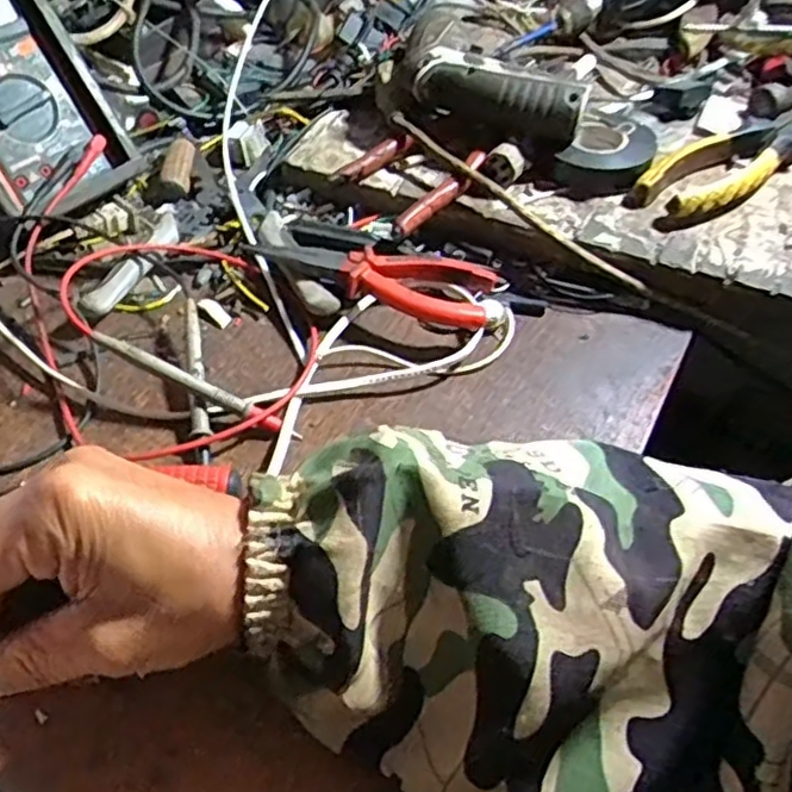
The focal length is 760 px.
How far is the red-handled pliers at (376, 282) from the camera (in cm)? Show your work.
Opposite edges: (250, 246), (496, 287)
True size across the line of sight ≈ 15.6 cm
Size in the image = √((496 - 250)² + (287 - 246)²) = 249 px
Depth = focal length × true size / size in the image = 760 × 15.6 / 249 = 47.6 cm
